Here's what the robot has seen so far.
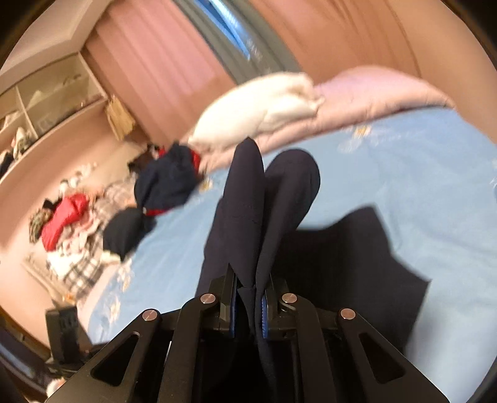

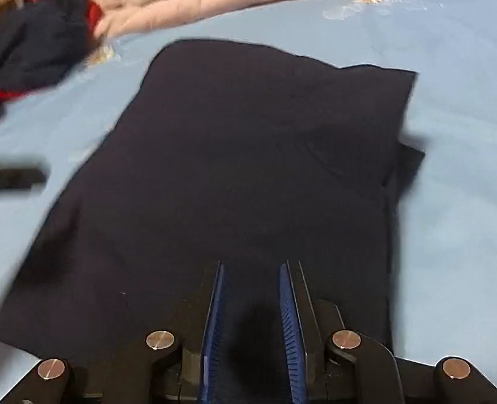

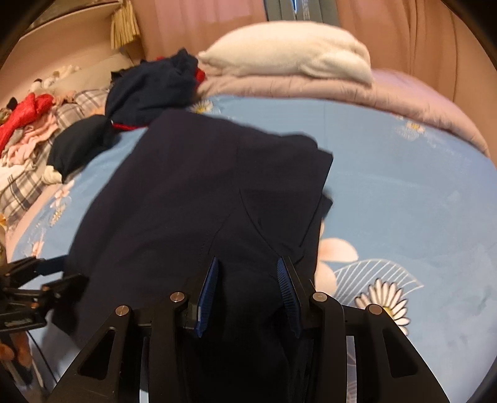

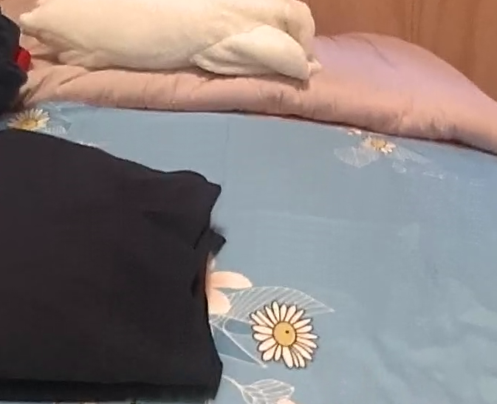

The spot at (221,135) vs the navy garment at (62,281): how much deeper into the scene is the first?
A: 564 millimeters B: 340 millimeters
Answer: B
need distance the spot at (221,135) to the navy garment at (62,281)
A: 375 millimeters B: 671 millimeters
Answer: A
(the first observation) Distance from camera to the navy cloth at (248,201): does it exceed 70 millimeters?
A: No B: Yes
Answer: B
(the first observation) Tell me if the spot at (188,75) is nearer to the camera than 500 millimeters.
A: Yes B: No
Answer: B
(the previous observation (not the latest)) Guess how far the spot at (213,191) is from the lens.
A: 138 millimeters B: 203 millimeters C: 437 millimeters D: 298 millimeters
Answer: A
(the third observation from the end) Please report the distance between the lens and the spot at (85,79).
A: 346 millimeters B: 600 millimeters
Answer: B
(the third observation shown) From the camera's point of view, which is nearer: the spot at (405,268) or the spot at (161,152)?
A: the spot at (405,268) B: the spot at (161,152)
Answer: A
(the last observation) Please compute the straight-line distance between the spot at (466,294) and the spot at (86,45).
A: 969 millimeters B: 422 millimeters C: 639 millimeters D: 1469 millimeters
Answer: C
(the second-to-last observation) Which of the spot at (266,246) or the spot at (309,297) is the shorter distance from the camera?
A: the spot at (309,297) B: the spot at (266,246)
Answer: A
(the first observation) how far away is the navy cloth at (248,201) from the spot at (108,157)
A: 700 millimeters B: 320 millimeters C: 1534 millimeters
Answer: C
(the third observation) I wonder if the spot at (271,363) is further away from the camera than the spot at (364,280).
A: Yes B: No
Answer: B
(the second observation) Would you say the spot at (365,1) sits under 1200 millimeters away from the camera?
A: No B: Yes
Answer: B
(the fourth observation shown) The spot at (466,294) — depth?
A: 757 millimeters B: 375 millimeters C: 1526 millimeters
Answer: B
